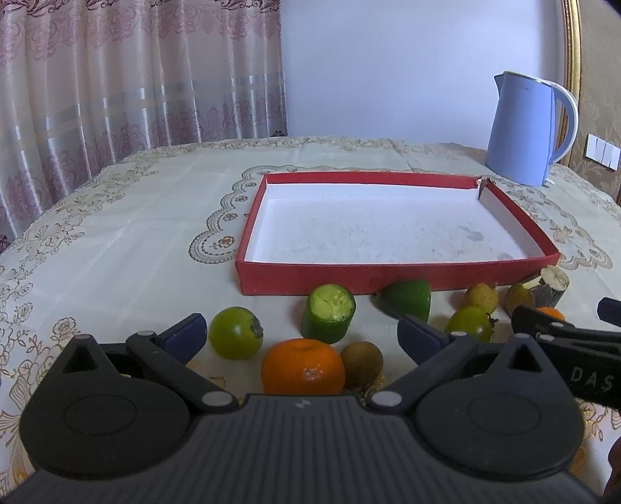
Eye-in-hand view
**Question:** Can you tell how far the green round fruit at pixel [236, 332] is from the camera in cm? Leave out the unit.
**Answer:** 16.6

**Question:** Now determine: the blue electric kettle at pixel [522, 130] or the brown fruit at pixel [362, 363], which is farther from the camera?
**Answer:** blue electric kettle

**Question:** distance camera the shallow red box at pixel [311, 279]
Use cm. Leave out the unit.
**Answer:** 21.3

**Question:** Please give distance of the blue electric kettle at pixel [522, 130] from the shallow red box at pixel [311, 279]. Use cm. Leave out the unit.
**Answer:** 53.7

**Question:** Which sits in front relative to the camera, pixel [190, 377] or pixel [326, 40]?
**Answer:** pixel [190, 377]

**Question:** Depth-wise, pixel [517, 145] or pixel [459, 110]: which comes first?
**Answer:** pixel [517, 145]

